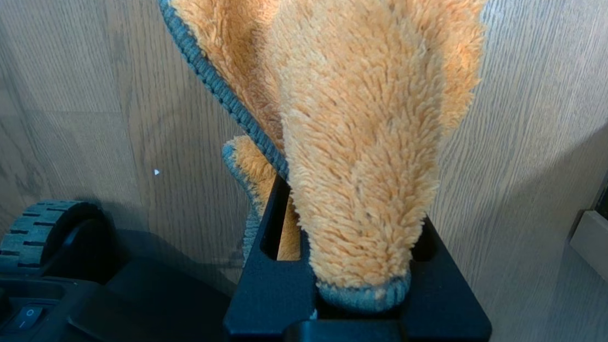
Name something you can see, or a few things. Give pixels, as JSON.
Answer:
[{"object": "cloth", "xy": [356, 130]}]

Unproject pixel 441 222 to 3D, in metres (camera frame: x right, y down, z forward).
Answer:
(0.188, 0.070, 0.490)

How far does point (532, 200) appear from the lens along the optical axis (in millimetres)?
471

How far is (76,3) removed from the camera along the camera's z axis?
0.385 m

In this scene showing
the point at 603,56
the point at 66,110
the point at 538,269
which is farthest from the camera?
the point at 538,269

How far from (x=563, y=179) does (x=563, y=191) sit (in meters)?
0.018

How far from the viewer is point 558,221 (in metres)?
0.488

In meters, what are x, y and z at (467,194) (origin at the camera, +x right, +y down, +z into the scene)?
(0.214, 0.031, 0.467)

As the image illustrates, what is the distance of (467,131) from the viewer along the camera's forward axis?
42.3 centimetres

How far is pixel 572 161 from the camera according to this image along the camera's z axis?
0.444m

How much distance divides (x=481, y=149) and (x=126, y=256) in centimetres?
52.9

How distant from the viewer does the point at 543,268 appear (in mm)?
524

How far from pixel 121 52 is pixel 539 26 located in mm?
461

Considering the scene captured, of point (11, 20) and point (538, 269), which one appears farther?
point (538, 269)

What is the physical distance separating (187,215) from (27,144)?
22.7 centimetres

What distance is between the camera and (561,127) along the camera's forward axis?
0.421 meters

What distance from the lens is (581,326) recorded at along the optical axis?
571 mm

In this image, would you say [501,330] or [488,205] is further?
[501,330]
